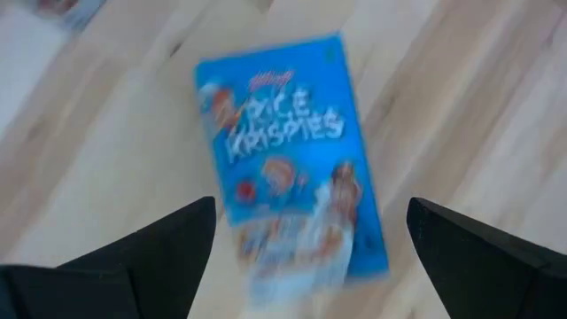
Along the camera's viewing axis, the point at (x=407, y=90) is 0.19 m out.
Of the two, the point at (x=128, y=74) and the point at (x=205, y=255), the farther is the point at (x=128, y=74).
The camera sees the point at (x=15, y=242) at a depth of 0.17 m.
